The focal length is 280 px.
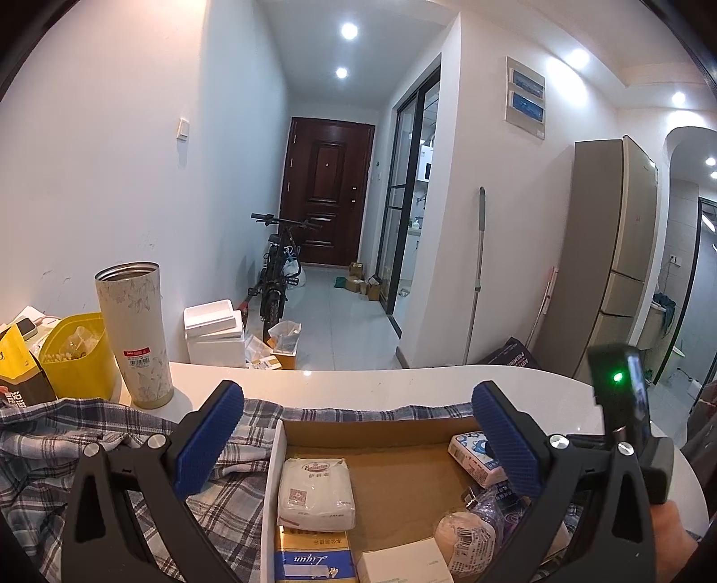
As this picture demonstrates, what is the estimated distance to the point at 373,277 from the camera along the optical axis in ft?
10.196

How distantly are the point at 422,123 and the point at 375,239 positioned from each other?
1505mm

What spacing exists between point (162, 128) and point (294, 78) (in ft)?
8.433

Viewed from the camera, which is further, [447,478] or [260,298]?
[260,298]

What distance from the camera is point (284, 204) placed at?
11.974ft

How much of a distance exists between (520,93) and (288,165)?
3.163 m

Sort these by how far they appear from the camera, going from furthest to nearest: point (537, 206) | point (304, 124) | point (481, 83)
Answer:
1. point (304, 124)
2. point (537, 206)
3. point (481, 83)

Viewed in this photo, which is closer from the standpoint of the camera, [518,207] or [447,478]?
[447,478]

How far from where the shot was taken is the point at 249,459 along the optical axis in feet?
0.702

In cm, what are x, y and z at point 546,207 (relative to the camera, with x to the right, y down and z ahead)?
(116.1, -58.5, 133.0)

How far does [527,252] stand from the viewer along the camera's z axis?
141.4 centimetres

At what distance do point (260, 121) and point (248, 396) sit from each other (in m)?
2.378

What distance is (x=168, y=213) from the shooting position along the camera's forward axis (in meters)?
0.888

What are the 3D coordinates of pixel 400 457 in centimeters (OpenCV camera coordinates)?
(4.2, 15.6, 24.4)

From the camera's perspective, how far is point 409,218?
2.304m

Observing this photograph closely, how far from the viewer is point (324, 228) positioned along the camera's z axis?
385.3cm

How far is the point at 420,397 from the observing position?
0.370m

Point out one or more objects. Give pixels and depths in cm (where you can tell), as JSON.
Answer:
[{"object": "tall beige refrigerator", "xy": [614, 251]}, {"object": "black bicycle", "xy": [278, 265], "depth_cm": 223.7}, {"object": "dark brown wooden door", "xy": [325, 197], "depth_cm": 369.8}, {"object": "grey-handled mop", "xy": [477, 279], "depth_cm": 138.5}]
